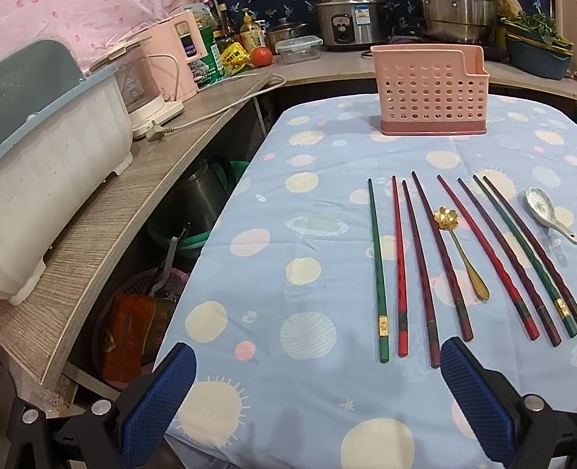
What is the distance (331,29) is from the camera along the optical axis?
0.825 meters

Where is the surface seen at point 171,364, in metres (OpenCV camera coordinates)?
(-0.042, 0.044, 0.091)

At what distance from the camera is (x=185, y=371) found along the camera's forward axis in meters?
0.099

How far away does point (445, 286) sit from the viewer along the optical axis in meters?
0.240

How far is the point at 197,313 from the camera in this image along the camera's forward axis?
29.2 centimetres

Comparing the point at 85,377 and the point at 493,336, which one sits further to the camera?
the point at 85,377

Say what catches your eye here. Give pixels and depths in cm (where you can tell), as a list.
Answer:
- pink perforated utensil holder (431, 89): 38.0 cm
- pink appliance (169, 65)
- gold spoon (460, 250): 26.3 cm
- white tub (23, 201)
- white ceramic spoon (550, 216): 25.1 cm
- blue dotted tablecloth (315, 240): 32.3 cm

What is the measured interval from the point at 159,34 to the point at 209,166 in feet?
1.272

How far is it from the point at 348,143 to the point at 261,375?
0.374 meters

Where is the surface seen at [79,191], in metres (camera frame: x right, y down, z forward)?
(-0.312, -0.068, 0.362)

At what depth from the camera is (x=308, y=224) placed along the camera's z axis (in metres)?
0.343

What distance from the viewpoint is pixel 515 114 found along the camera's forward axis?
440 mm

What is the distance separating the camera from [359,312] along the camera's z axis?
24.7 cm

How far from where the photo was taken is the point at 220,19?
107.3 centimetres

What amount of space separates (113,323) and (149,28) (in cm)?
68.0

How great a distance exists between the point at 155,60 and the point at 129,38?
0.372 ft

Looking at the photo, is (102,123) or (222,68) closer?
(102,123)
